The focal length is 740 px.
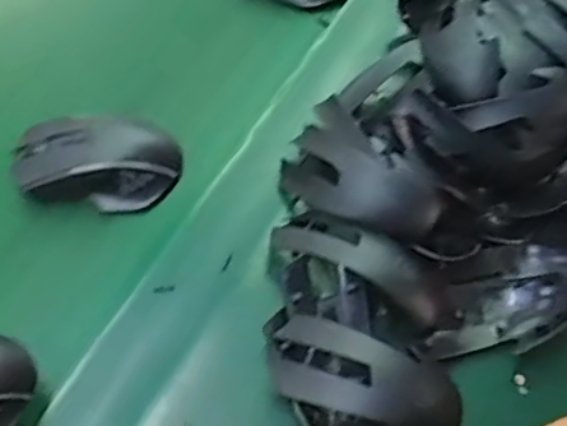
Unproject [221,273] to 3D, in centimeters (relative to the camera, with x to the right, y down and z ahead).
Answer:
(-4.2, 4.1, 50.2)

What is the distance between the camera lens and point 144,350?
0.473 metres

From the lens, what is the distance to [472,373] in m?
0.473

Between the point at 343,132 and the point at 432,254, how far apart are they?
0.102 metres

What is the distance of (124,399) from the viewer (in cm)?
45.4

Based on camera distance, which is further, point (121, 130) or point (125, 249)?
point (125, 249)

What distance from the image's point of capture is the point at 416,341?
47.3cm

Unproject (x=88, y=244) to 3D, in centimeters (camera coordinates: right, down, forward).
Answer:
(-20.9, 3.3, 79.2)

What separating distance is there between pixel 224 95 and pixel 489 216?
0.285m

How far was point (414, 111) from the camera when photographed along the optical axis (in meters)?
0.537

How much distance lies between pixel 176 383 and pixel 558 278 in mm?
248

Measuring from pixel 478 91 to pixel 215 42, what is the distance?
23.5 cm

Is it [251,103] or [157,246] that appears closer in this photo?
[251,103]

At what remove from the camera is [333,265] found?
469 millimetres

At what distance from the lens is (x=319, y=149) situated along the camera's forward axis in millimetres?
520

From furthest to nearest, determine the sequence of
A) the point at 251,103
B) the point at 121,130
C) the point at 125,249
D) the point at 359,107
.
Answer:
the point at 125,249
the point at 251,103
the point at 359,107
the point at 121,130

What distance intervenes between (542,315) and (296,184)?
0.594 feet

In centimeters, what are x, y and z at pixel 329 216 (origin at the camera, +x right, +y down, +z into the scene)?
(3.1, 0.2, 49.7)

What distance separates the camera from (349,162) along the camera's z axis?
501 mm

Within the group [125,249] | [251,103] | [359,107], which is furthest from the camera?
[125,249]

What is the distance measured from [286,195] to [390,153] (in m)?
0.083

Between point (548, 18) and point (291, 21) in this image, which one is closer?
point (548, 18)

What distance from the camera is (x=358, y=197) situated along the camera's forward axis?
49.9cm
